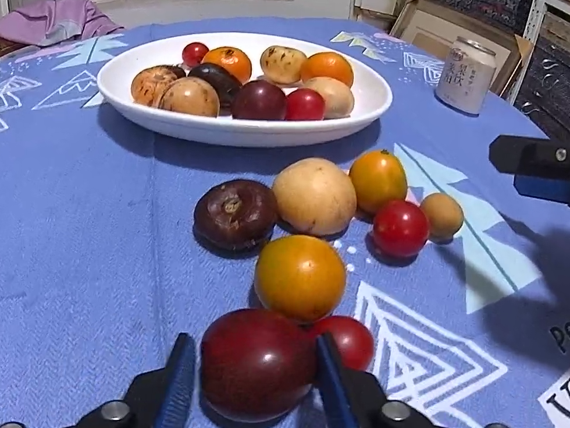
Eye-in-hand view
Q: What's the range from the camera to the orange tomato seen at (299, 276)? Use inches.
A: ~5.2 in
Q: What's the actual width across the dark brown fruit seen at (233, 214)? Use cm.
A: ~4.1 cm
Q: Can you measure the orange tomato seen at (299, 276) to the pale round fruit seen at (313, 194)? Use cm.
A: ~6.0 cm
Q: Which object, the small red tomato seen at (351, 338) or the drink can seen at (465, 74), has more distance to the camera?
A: the drink can
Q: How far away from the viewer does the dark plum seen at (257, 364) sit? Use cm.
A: ~10.5 cm
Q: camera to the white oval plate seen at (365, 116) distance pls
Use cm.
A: ~22.1 cm
